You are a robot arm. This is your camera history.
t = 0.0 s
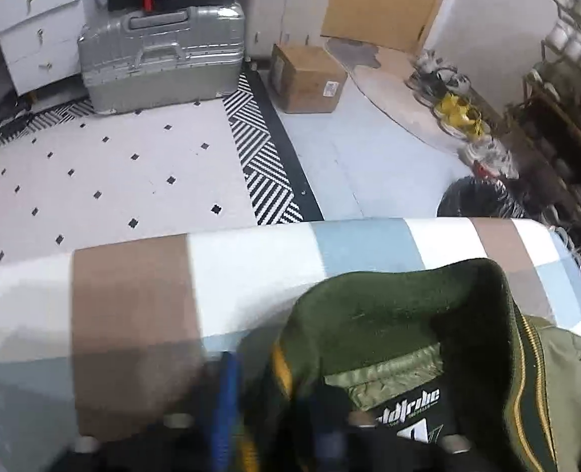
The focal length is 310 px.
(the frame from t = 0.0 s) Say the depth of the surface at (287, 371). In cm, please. 8.8cm
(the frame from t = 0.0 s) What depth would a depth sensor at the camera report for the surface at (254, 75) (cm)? 91.8cm
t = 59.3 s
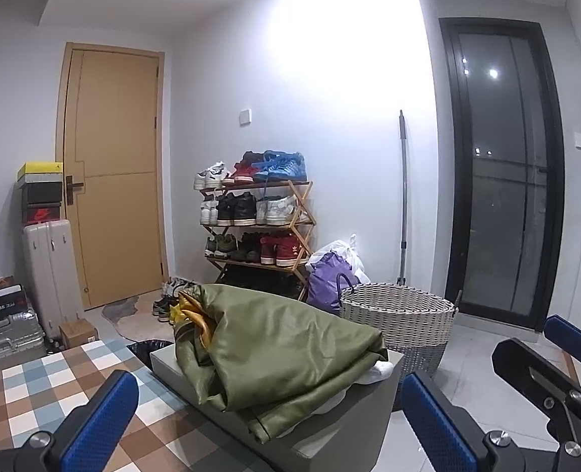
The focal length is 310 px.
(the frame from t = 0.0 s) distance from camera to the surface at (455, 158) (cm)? 98.3cm
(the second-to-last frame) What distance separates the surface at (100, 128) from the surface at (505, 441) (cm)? 95.6cm
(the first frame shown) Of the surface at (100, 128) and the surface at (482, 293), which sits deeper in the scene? the surface at (100, 128)
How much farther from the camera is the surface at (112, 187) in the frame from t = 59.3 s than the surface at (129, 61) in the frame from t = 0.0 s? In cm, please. 131.2cm
